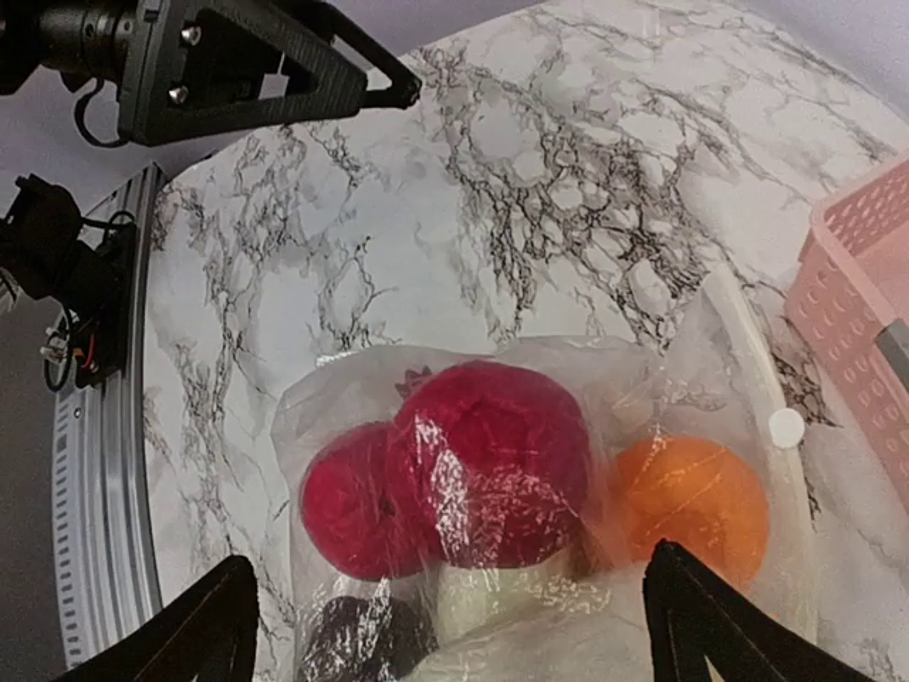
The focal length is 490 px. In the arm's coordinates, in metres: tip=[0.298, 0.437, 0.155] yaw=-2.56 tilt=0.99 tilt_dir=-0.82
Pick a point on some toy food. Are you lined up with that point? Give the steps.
Toy food: at (487, 441)
Going straight down, the gripper lands at: (492, 586)
Offset right in the image ≈ 0.005 m
Offset up in the image ≈ 0.042 m
Image right, in the arm's axes = (cos(yaw), sin(yaw)) = (cos(-2.56), sin(-2.56)) = (-0.836, -0.549)
Image up, in the arm's axes = (-sin(yaw), cos(yaw)) = (0.549, -0.836)
Move = offset right × image right + offset up × image up = 0.005 × (-0.836, -0.549) + 0.042 × (0.549, -0.836) = (0.019, -0.038) m
Goal = tip + move = (0.298, 0.437) + (0.019, -0.038) = (0.317, 0.399) m
Length of the move = √(0.019² + (-0.038)²) = 0.042 m
Lined up (within 0.02 m)? 0.042 ≥ 0.02, so no
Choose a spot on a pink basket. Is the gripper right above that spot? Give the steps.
Pink basket: at (847, 304)
Going straight down, the gripper lands at: (492, 586)
Offset right in the image ≈ 0.174 m
Offset up in the image ≈ 0.097 m
Image right, in the arm's axes = (cos(yaw), sin(yaw)) = (cos(-2.56), sin(-2.56)) = (-0.836, -0.549)
Image up, in the arm's axes = (-sin(yaw), cos(yaw)) = (0.549, -0.836)
Move = offset right × image right + offset up × image up = 0.174 × (-0.836, -0.549) + 0.097 × (0.549, -0.836) = (-0.092, -0.177) m
Goal = tip + move = (0.298, 0.437) + (-0.092, -0.177) = (0.206, 0.260) m
Length of the move = √((-0.092)² + (-0.177)²) = 0.199 m
Lined up (within 0.02 m)? 0.199 ≥ 0.02, so no
